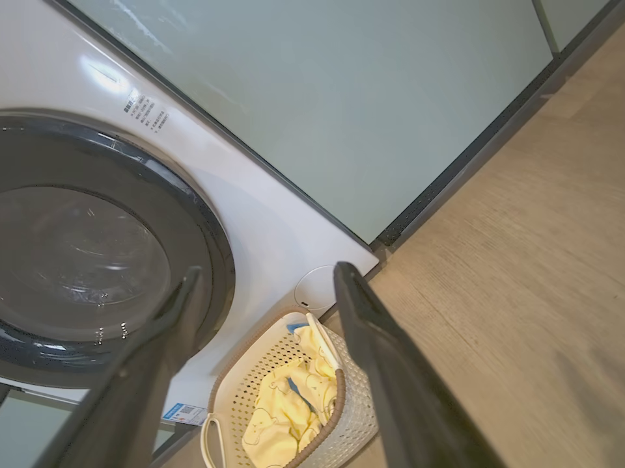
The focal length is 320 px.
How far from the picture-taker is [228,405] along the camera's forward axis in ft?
2.00

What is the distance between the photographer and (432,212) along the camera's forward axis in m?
0.67

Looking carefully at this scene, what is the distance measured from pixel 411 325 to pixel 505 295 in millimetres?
152

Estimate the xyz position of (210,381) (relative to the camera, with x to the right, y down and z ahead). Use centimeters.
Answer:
(-22.2, 32.5, 67.5)

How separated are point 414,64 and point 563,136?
30.6cm

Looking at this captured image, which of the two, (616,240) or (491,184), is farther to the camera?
(491,184)

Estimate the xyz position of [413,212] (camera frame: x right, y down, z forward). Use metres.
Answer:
(0.188, -0.040, 0.632)

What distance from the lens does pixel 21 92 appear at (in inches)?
12.07

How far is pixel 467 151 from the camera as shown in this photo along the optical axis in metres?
0.60

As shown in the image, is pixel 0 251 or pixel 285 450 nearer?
pixel 0 251

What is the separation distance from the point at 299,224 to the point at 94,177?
0.31 metres

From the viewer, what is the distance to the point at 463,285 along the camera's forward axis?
1.825 ft

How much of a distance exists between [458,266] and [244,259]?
0.36m

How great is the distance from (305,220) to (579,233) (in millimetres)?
389

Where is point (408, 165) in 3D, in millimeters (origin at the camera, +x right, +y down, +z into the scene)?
(157, -114, 555)

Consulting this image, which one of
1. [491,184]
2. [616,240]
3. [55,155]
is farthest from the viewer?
[491,184]

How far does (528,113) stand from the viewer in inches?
24.18

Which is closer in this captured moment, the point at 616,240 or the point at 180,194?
the point at 180,194

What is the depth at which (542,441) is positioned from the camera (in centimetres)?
39.5

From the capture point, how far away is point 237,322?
606 millimetres

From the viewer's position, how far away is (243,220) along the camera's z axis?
494mm

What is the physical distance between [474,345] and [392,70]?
0.41m

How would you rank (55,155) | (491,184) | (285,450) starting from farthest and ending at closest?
(491,184) → (285,450) → (55,155)
